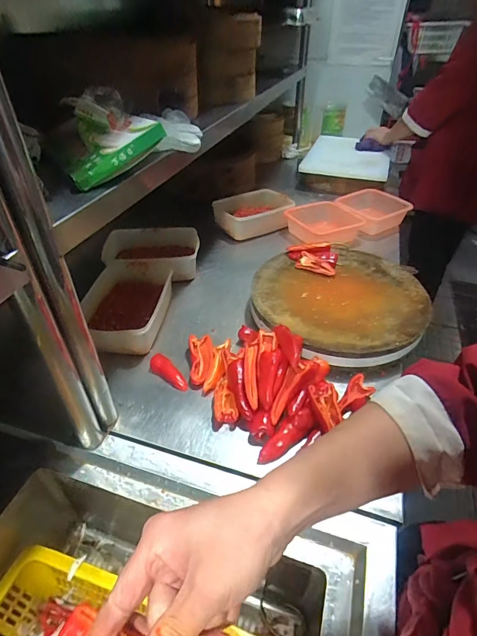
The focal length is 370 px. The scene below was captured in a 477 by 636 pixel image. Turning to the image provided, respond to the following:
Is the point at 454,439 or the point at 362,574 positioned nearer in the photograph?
the point at 454,439

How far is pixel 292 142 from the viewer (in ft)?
7.104

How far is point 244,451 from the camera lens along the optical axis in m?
0.658

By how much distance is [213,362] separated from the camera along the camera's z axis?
2.717 feet

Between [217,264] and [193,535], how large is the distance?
102.1cm

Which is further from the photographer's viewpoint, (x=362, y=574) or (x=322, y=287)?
(x=322, y=287)

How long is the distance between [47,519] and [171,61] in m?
1.008

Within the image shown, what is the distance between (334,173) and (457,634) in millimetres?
1596

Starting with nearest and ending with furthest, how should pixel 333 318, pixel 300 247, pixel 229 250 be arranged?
pixel 333 318, pixel 300 247, pixel 229 250

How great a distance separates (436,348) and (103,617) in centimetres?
219.3

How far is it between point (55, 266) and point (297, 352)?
1.427 ft

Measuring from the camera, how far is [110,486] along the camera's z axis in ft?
2.045

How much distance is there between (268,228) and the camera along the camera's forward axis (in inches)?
52.43

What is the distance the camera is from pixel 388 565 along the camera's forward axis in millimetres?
519

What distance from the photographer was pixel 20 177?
0.411 metres

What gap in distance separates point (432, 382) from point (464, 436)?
4.9 centimetres

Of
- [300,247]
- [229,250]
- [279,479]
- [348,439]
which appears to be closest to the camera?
[279,479]

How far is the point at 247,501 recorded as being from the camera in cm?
24.5

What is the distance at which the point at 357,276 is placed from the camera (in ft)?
3.277

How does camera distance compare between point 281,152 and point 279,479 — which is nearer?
point 279,479

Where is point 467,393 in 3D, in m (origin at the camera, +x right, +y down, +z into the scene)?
(0.191, 0.063, 0.311)

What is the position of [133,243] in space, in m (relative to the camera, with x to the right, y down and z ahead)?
(-0.321, -0.228, 1.142)

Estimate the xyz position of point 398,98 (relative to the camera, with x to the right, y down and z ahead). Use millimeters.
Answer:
(765, -1055, 1785)
